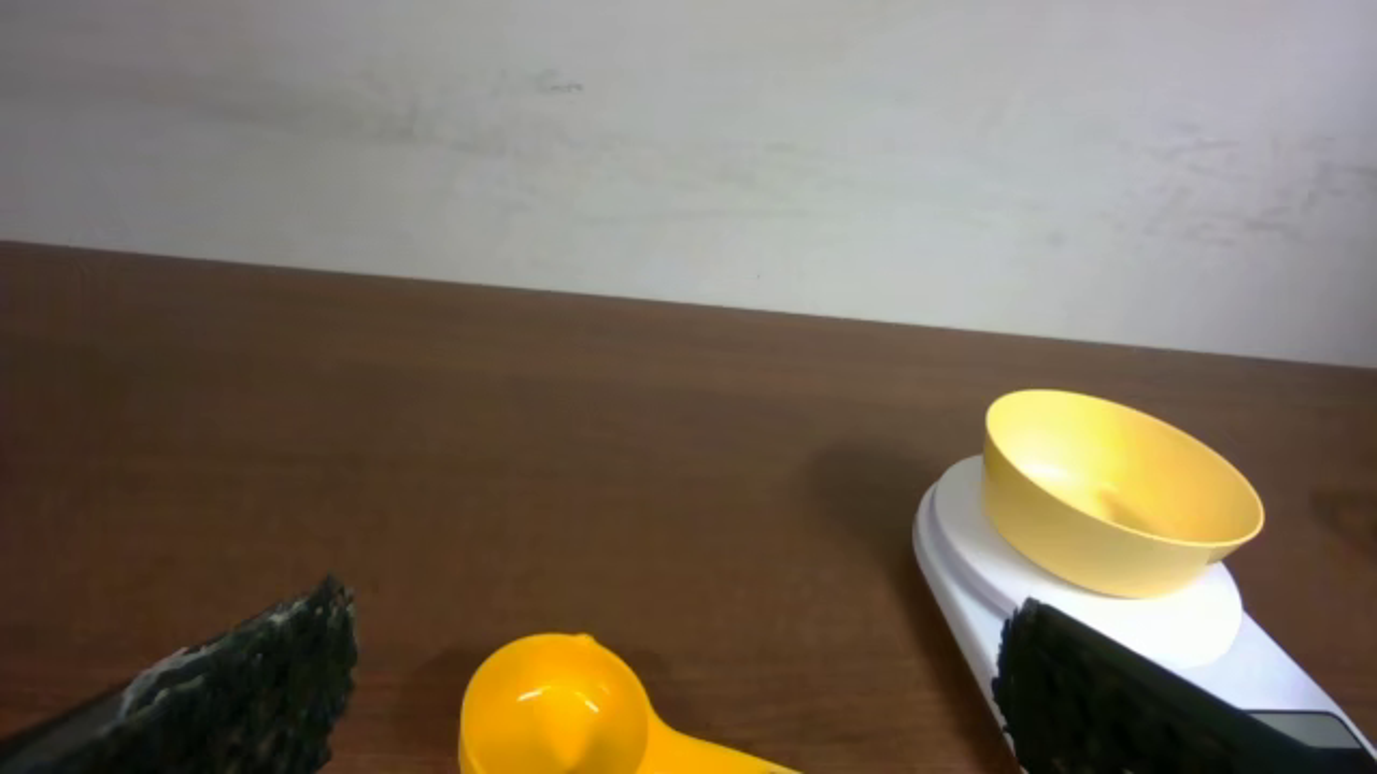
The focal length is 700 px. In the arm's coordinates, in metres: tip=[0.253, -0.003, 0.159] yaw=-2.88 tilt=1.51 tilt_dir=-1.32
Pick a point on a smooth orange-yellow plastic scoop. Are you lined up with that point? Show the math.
Smooth orange-yellow plastic scoop: at (556, 719)
Going straight down, the gripper lands: below the image
Error right in the image ~ -0.028 m
Error up in the image ~ 0.082 m
Image right, in the arm's axes = (cos(yaw), sin(yaw)) = (cos(-2.88), sin(-2.88)) = (-0.966, -0.259)
Image up, in the arm's axes = (-sin(yaw), cos(yaw)) = (0.259, -0.966)
Move = error right * image right + error up * image up = -0.028 * (-0.966, -0.259) + 0.082 * (0.259, -0.966) = (0.048, -0.072) m
New position = tip + move = (0.253, -0.003) + (0.048, -0.072) = (0.301, -0.075) m
Distance to move = sqrt(0.048**2 + (-0.072)**2) = 0.087 m
Lined up (within 0.02 m)? 0.087 >= 0.02, so no
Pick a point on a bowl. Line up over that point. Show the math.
Bowl: at (1122, 504)
Going straight down, the gripper lands: below the image
Error right in the image ~ 0.248 m
Error up in the image ~ 0.226 m
Image right, in the arm's axes = (cos(yaw), sin(yaw)) = (cos(-2.88), sin(-2.88)) = (-0.966, -0.259)
Image up, in the arm's axes = (-sin(yaw), cos(yaw)) = (0.259, -0.966)
Move = error right * image right + error up * image up = 0.248 * (-0.966, -0.259) + 0.226 * (0.259, -0.966) = (-0.181, -0.283) m
New position = tip + move = (0.253, -0.003) + (-0.181, -0.283) = (0.072, -0.286) m
Distance to move = sqrt((-0.181)**2 + (-0.283)**2) = 0.336 m
Lined up before the move (within 0.02 m)? 0.336 >= 0.02, so no
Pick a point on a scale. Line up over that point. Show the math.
Scale: at (1231, 658)
Going straight down, the gripper lands: below the image
Error right in the image ~ 0.262 m
Error up in the image ~ 0.143 m
Image right, in the arm's axes = (cos(yaw), sin(yaw)) = (cos(-2.88), sin(-2.88)) = (-0.966, -0.259)
Image up, in the arm's axes = (-sin(yaw), cos(yaw)) = (0.259, -0.966)
Move = error right * image right + error up * image up = 0.262 * (-0.966, -0.259) + 0.143 * (0.259, -0.966) = (-0.216, -0.206) m
New position = tip + move = (0.253, -0.003) + (-0.216, -0.206) = (0.037, -0.209) m
Distance to move = sqrt((-0.216)**2 + (-0.206)**2) = 0.298 m
Lined up before the move (within 0.02 m)? 0.298 >= 0.02, so no
